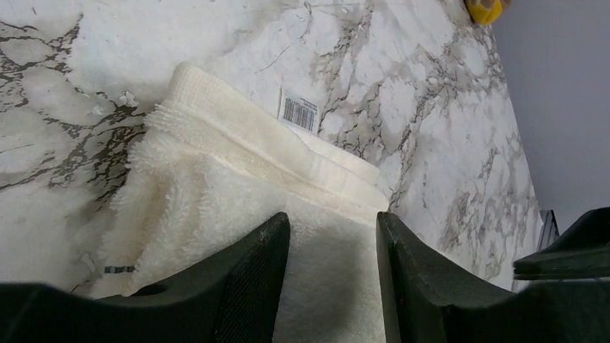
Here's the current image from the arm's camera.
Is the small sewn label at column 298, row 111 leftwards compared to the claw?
yes
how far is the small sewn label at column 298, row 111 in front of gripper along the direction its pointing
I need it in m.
0.081
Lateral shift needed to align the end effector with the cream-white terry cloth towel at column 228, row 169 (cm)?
left: 3.6
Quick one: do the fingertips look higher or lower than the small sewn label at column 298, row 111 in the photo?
lower
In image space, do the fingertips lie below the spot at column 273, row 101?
yes
